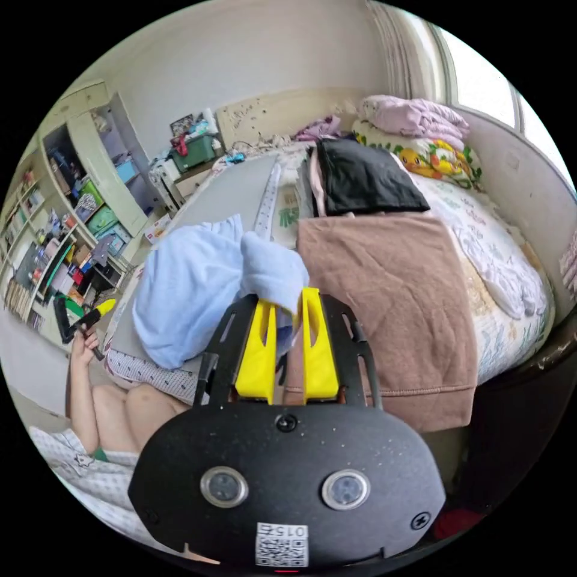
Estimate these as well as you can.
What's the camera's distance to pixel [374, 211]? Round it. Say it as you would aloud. thirty-eight centimetres
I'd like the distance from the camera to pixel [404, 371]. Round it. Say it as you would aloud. nineteen centimetres
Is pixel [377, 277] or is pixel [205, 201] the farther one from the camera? pixel [205, 201]
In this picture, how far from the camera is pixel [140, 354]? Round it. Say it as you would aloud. thirty-three centimetres
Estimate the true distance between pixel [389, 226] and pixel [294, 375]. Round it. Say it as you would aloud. thirty-five centimetres
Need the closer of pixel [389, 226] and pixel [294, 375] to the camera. pixel [294, 375]
